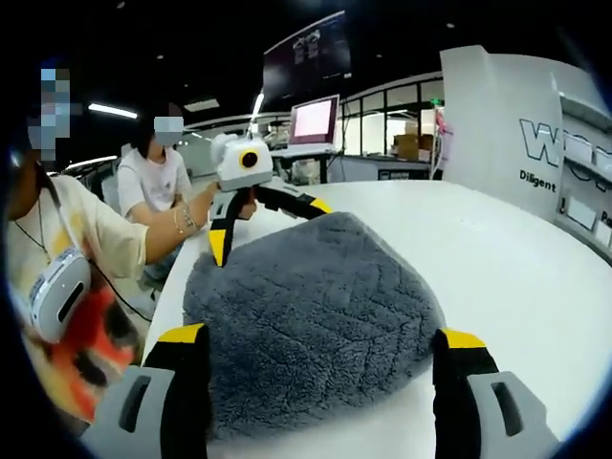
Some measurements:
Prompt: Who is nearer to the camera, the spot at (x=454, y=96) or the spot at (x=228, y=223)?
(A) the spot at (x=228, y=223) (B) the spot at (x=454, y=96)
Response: (A) the spot at (x=228, y=223)

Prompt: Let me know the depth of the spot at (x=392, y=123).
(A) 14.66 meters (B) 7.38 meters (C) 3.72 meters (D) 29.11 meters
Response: (C) 3.72 meters

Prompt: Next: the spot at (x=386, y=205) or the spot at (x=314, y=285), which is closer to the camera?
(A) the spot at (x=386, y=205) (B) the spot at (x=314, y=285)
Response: (B) the spot at (x=314, y=285)

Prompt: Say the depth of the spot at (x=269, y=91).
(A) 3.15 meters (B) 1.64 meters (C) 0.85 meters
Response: (C) 0.85 meters

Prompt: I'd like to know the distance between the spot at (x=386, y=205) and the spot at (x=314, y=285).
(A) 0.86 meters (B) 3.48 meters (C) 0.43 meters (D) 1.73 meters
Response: (C) 0.43 meters

